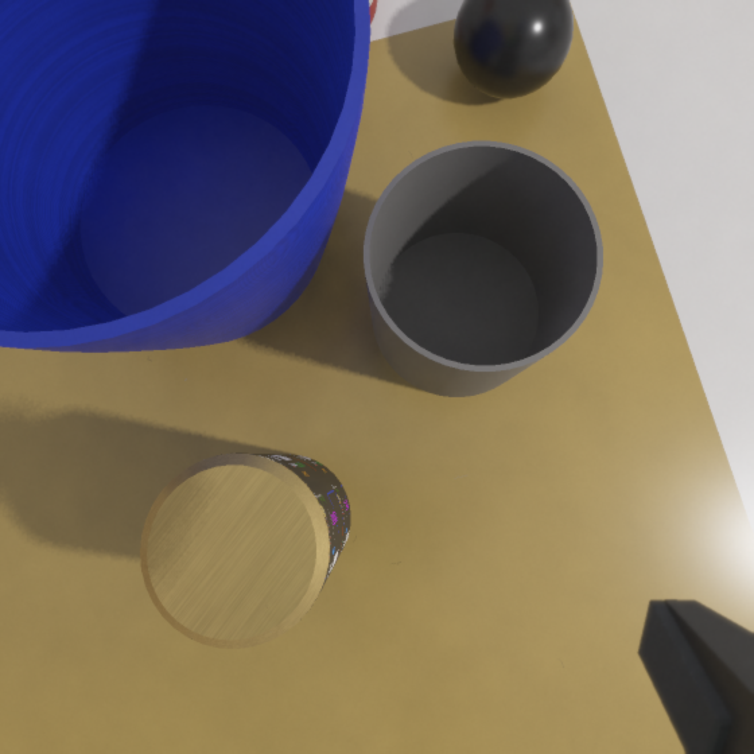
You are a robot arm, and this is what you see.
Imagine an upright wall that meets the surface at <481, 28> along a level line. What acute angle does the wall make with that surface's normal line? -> 48°
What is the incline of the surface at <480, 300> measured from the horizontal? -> 0°
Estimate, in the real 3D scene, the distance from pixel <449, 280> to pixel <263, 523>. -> 18 cm
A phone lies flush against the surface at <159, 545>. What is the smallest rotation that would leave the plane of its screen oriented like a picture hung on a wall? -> 90°
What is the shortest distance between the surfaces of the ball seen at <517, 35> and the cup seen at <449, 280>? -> 7 cm
